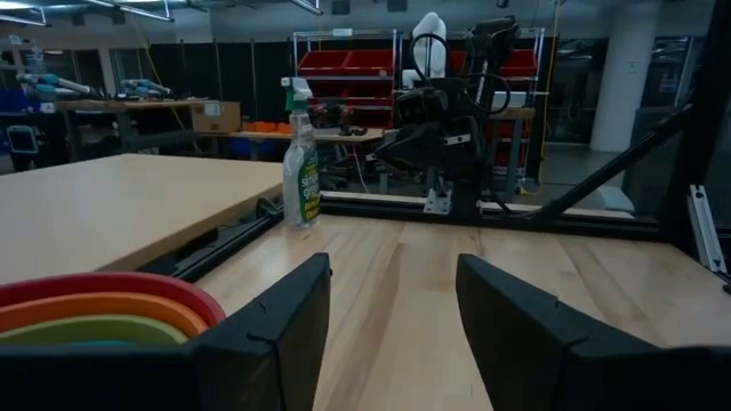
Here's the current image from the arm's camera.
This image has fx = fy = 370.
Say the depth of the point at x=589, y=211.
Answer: 0.769 metres.
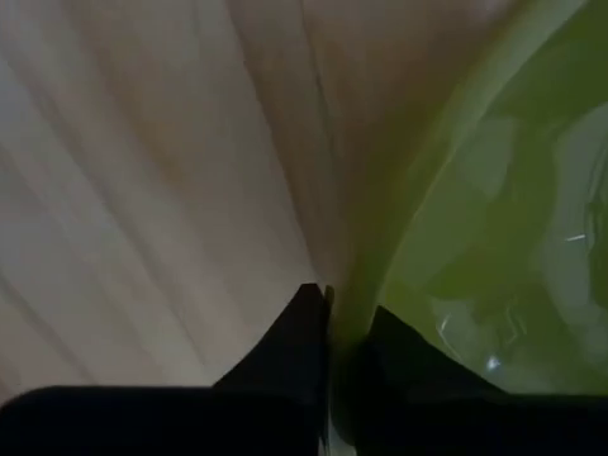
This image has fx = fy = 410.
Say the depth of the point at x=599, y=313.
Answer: 0.168 metres.
